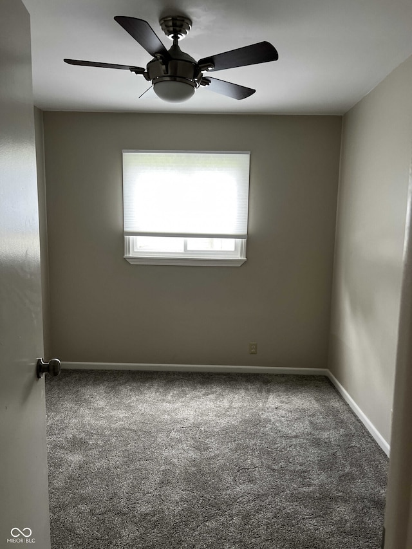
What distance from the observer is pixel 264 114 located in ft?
11.8

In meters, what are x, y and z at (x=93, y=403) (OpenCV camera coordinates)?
(-0.94, 1.08, 3.17)

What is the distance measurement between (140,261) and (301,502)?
8.13 feet

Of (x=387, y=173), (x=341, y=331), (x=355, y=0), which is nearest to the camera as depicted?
(x=355, y=0)

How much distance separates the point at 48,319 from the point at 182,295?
4.52 ft

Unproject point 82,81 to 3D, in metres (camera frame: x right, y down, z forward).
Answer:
(-0.92, -1.44, 2.83)

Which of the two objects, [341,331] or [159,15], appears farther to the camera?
[341,331]

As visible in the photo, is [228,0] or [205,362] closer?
[228,0]

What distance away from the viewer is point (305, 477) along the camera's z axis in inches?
89.5

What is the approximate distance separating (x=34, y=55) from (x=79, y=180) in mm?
1406

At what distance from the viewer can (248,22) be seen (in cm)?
198

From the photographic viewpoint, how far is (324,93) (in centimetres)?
301

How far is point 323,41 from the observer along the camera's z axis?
2.15 metres

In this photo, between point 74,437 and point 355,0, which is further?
point 74,437

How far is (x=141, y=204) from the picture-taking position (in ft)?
12.0

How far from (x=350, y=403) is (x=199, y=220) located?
6.92ft

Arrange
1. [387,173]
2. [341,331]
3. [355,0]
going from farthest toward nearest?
[341,331] → [387,173] → [355,0]

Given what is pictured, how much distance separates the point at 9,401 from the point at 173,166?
2.99 m

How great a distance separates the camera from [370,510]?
201cm

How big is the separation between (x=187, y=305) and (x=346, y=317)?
1.52 meters

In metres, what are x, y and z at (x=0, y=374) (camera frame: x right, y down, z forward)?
(-0.50, 0.24, 0.92)

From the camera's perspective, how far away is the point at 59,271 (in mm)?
3830

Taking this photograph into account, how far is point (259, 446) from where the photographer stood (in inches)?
102
